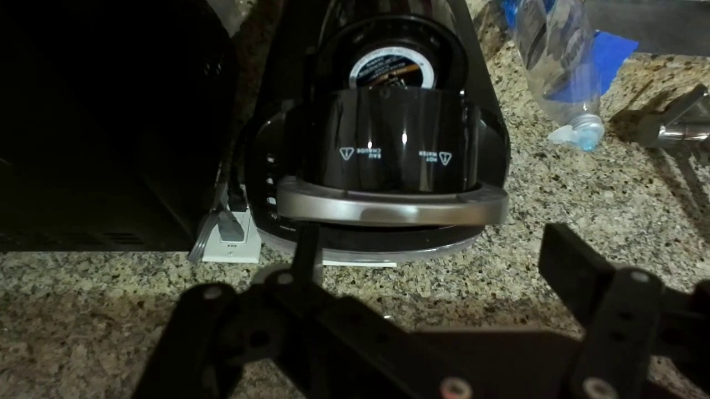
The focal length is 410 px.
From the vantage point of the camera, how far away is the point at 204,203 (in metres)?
0.43

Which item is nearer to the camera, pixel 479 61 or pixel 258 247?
pixel 479 61

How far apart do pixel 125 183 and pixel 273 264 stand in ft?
0.75

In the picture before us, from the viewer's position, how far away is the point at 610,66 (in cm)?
57.4

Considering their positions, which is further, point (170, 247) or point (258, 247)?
point (258, 247)

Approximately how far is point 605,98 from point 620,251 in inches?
9.92

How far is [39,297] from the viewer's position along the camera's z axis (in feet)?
1.55

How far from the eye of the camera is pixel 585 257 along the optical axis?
5.16 inches

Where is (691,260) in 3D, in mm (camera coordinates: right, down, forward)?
(467, 85, 570)

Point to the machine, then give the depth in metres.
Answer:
(494, 149), 0.284 metres

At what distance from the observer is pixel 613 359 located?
0.254 feet

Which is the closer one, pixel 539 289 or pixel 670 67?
pixel 539 289

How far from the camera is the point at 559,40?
0.39 m

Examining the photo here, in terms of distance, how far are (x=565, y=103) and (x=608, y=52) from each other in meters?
0.27

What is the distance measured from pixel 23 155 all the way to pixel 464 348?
0.31m

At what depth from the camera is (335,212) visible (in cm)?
19.6

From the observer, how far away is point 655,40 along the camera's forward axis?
603 mm

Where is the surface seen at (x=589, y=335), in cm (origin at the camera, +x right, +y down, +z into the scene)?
(4.9, 2.9, 8.7)
